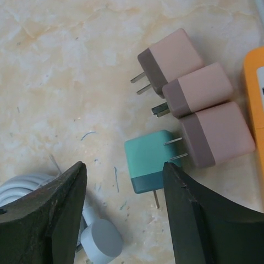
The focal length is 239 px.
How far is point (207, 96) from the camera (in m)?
0.166
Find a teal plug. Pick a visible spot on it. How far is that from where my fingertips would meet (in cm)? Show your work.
Where the fingertips would meet: at (126, 166), depth ≈ 14.9 cm
Teal plug: at (149, 159), depth ≈ 19.2 cm
Ahead = object depth - fingertip depth = 19.2 - 14.9 = 4.3 cm
Right of the fingertips ≈ 1.7 cm
Down from the fingertips ≈ 0.1 cm
Total distance = √(ahead² + right² + down²) = √(4.3² + 1.7² + 0.1²) = 4.6 cm
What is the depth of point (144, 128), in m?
0.224
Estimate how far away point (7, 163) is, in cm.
28.5
